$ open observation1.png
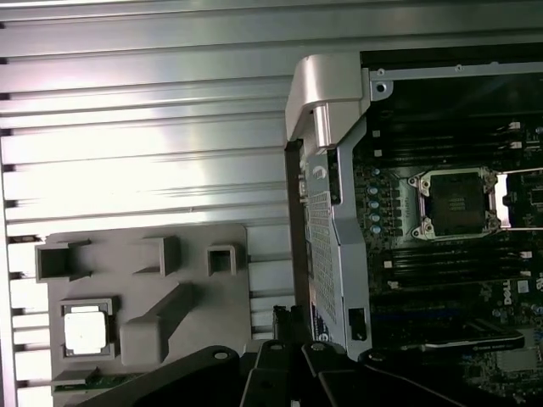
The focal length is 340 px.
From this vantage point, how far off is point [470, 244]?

0.359 m

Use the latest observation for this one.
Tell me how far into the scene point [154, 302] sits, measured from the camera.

0.363 m

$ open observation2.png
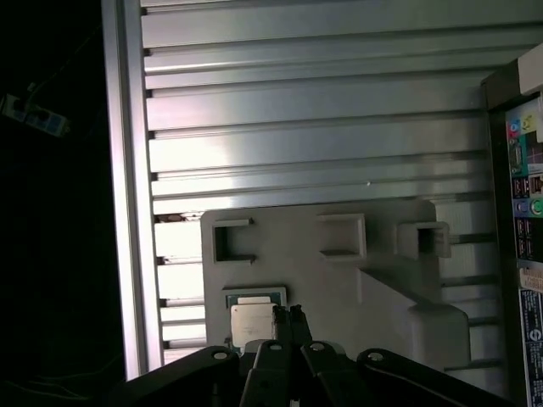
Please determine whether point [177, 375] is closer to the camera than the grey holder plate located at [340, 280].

Yes

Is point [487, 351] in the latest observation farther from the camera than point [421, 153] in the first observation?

No

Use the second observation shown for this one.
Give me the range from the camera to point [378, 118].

0.316 m

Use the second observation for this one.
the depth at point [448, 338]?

0.168 m

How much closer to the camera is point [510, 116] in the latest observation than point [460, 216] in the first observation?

0.067 m

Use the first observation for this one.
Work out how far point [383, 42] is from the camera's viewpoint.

0.375 m

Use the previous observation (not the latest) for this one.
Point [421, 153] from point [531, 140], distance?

0.125 m

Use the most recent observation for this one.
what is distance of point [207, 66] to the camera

0.318 m

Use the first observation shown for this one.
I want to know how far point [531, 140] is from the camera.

0.364 m

